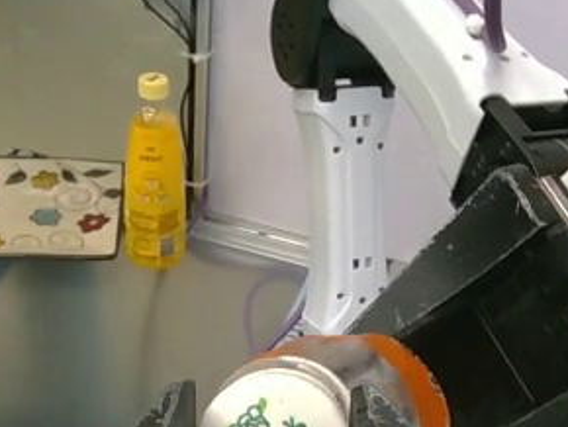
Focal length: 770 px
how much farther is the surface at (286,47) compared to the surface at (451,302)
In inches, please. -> That's about 12.1 inches.
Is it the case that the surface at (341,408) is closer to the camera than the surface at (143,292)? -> yep
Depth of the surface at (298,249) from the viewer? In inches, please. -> It's roughly 37.3 inches from the lens.
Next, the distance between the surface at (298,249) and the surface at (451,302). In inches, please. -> ~28.1 inches
